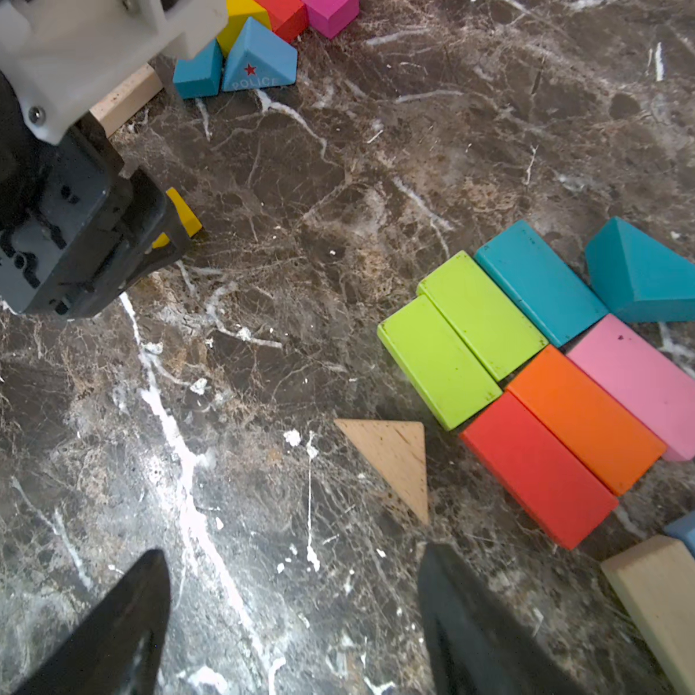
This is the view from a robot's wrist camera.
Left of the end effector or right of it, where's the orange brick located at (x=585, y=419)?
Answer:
Right.
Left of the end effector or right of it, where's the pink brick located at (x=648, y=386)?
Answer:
Right.
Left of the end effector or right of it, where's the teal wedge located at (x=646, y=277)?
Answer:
Right.
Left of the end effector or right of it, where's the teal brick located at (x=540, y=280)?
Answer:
Right.
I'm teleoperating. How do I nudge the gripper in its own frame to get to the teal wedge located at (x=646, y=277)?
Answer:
153 mm to the right / 36 mm up / 105 mm forward.
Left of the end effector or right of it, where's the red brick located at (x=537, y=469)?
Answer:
Right.
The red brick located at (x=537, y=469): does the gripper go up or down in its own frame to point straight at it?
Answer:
Down.
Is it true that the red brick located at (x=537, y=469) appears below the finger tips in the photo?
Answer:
No.
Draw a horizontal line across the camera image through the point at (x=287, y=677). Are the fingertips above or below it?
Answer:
Above.
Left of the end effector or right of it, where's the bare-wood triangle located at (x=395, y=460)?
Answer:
Right.
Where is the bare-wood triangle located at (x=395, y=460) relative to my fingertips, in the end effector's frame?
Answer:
43 mm to the right / 32 mm down / 71 mm forward.
